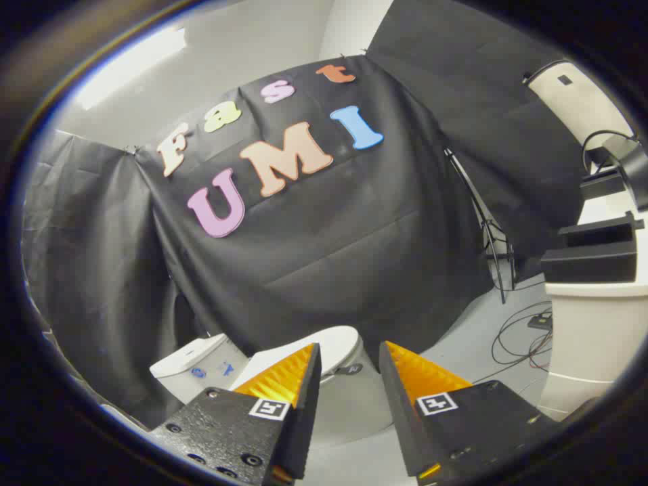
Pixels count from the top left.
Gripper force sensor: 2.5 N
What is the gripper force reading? 2.5 N
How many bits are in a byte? Eight bits
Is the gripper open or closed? It's open
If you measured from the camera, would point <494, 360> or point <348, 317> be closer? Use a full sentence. Out of point <494, 360> and point <348, 317>, closest to the camera is point <494, 360>.
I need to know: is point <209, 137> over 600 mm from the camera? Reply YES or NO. YES
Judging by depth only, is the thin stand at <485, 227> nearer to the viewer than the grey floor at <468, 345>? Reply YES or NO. NO
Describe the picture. A gripper with orange-lined fingers faces a white toilet in a space hung with black cloth, where colorful letters spell "Fast UMI".
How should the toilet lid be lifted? Gently, by its front edge
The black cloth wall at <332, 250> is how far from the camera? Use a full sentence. The black cloth wall at <332, 250> is at a depth of 826 mm.
